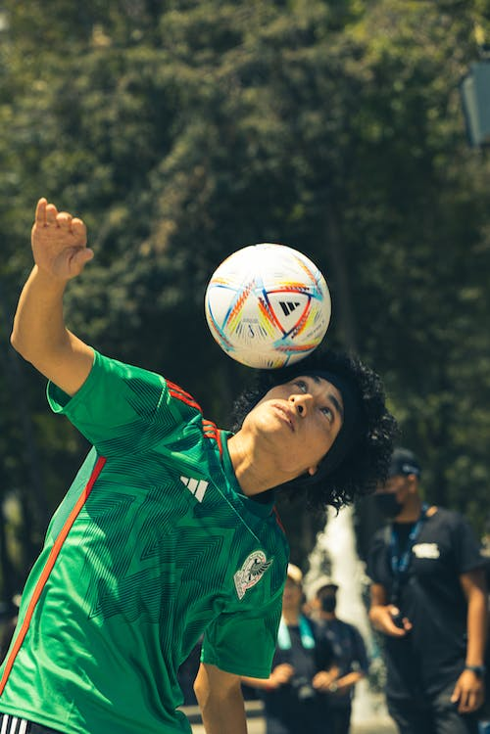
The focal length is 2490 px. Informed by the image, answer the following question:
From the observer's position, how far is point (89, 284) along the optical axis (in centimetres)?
4856

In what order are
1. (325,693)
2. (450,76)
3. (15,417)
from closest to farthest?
(325,693), (450,76), (15,417)

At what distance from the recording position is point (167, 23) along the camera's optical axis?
157 feet

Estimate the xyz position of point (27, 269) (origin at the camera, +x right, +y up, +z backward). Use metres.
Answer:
(-4.49, 2.02, -51.47)

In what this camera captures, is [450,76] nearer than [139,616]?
No

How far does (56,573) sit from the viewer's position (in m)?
6.62

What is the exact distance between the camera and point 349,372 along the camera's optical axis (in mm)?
8250

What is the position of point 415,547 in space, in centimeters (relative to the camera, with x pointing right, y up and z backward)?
(92, -98, -1346)

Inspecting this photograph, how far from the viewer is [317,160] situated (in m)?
45.8

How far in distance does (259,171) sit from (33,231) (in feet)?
131

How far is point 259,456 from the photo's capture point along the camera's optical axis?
7.16 m

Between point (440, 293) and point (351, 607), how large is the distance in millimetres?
23149

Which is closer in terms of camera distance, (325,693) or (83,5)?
(325,693)

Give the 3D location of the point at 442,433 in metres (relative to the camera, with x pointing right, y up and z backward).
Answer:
(4.73, -1.58, -59.56)

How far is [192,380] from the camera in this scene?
54.0 m

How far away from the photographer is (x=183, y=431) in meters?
7.01

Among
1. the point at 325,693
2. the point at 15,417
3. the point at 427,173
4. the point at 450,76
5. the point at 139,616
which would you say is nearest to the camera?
the point at 139,616

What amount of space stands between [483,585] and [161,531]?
6.61 m

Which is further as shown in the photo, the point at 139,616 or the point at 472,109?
the point at 472,109

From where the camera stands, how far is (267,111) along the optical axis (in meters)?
44.6

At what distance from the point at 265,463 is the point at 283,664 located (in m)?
10.6

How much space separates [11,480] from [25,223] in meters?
14.7

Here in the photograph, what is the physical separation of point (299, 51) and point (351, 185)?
6.77 metres
